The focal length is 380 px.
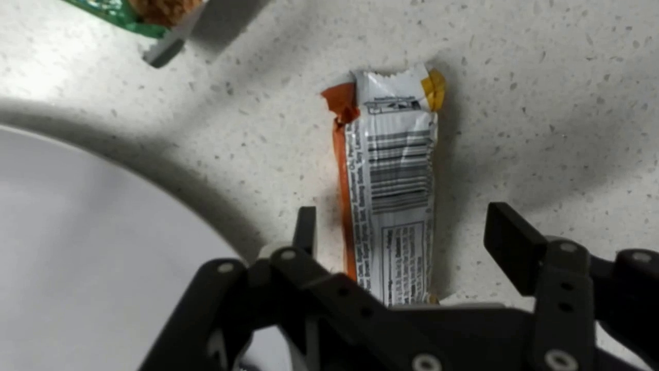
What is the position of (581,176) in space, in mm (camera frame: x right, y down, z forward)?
(117, -2, 177)

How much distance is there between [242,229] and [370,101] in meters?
0.08

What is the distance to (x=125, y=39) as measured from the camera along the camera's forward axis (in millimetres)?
144

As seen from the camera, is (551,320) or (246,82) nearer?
(551,320)

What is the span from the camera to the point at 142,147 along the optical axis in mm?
159

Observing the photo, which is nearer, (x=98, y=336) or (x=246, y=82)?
(x=246, y=82)

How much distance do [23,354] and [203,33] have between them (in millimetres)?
185

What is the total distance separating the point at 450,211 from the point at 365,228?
0.170 ft

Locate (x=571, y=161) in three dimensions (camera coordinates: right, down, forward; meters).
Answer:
(0.110, -0.009, 0.174)

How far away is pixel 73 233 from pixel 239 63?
10.7 cm

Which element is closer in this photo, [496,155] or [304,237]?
[304,237]

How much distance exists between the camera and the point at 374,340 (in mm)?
74

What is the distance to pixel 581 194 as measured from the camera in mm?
181

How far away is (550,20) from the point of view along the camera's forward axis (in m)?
0.15

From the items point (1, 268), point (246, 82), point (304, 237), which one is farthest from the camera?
point (1, 268)

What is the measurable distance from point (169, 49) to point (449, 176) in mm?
125

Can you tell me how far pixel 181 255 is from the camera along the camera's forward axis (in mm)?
174

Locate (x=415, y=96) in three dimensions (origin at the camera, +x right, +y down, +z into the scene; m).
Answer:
(0.031, -0.032, 0.141)

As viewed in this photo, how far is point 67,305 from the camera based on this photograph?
182mm

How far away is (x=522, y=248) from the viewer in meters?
0.13

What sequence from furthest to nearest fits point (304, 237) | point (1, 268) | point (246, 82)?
point (1, 268)
point (246, 82)
point (304, 237)

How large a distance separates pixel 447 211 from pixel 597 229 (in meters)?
0.08

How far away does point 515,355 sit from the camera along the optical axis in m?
0.08
